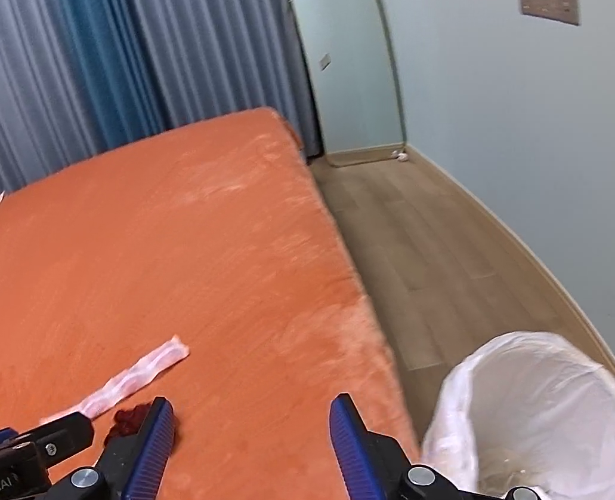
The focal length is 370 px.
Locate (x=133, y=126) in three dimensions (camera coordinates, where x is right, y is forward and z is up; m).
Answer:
(-0.930, 1.831, 0.728)

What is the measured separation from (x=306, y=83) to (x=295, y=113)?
0.187 m

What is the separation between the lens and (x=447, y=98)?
1508 millimetres

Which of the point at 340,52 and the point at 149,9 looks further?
the point at 340,52

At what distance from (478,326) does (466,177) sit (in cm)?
78.9

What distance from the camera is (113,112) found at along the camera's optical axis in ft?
5.800

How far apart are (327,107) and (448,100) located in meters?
0.738

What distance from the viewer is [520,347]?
339 millimetres

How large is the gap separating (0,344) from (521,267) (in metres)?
1.538

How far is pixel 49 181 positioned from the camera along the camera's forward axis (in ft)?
4.432

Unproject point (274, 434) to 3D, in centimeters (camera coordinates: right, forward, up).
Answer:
(-2.9, 32.2, -17.5)

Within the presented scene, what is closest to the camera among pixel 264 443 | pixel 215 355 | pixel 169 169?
pixel 264 443

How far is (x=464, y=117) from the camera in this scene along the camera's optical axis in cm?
142.4

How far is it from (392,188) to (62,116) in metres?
1.856

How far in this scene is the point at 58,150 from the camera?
180.7 cm

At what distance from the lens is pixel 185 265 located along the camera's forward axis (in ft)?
1.942

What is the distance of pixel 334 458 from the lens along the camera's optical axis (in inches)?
11.63

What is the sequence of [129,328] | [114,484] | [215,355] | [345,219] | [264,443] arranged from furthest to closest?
[345,219] → [129,328] → [215,355] → [264,443] → [114,484]

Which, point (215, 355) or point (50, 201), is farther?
point (50, 201)

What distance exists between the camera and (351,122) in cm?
208.9

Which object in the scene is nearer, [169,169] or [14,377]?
[14,377]

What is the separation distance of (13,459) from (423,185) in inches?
74.57

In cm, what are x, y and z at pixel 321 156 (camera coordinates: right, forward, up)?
(9.2, 218.0, 55.9)
